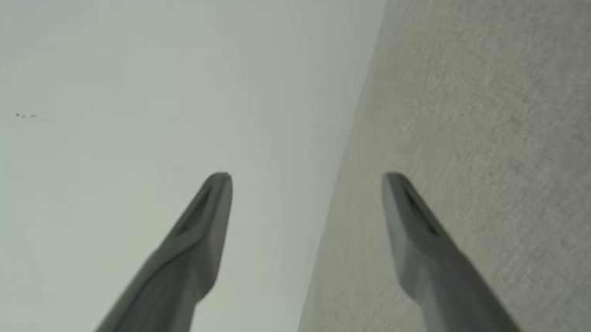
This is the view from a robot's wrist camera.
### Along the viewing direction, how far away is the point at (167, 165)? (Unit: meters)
0.717

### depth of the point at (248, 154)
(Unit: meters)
0.712

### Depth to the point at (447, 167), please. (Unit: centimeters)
21.9

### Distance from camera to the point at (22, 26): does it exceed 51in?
No.

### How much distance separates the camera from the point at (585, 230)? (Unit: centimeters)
13.3

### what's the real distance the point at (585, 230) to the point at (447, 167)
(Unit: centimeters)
9.0

